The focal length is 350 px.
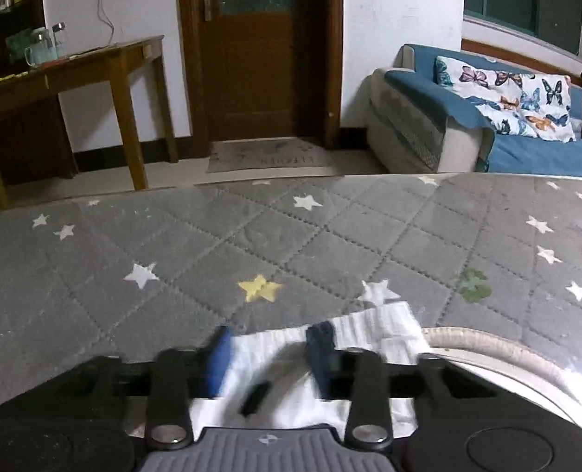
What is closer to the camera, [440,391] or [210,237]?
[440,391]

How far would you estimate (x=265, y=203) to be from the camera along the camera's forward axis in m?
0.29

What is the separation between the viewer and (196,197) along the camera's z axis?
303 mm

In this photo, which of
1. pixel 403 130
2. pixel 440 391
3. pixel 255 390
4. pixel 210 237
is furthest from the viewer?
pixel 403 130

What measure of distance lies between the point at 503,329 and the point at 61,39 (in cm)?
224.1

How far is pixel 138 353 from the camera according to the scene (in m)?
0.17

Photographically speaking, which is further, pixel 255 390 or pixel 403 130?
pixel 403 130

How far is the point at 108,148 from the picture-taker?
187.2 cm

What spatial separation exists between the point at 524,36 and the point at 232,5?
7.584 feet

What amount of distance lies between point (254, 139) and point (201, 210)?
2035 millimetres

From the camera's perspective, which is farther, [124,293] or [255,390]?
[124,293]

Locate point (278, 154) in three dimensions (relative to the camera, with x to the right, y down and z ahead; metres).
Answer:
(-0.069, -0.489, 2.025)

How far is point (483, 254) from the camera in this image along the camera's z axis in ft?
0.79

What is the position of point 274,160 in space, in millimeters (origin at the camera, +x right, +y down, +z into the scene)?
(-91, -439, 1966)

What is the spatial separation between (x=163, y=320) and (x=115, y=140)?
2045 mm

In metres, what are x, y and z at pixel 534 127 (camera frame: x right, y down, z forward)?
(1.467, -0.663, 1.619)

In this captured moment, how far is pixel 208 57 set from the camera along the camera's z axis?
1.85 meters

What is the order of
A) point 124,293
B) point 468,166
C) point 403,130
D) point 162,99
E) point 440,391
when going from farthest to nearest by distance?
point 162,99
point 403,130
point 468,166
point 124,293
point 440,391

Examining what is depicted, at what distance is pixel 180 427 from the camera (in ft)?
0.19

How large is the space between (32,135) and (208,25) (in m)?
1.31

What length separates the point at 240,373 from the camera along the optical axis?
0.15 meters

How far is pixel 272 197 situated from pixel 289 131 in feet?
6.68

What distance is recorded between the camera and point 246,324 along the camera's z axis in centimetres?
19.0
